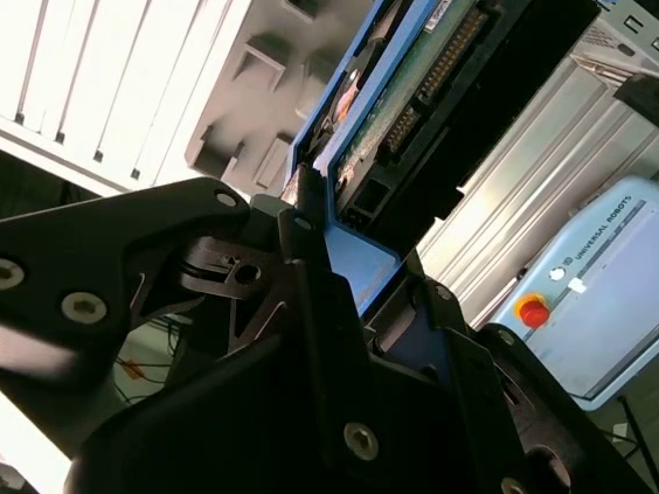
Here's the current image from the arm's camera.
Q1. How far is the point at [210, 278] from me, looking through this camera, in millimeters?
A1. 106 mm

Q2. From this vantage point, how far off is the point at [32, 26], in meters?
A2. 0.400 m

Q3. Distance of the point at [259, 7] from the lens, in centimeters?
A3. 39.5 cm

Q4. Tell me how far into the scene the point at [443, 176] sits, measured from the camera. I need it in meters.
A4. 0.126 m

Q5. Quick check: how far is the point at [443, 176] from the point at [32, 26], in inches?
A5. 17.3 in

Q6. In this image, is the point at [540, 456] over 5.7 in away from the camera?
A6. No

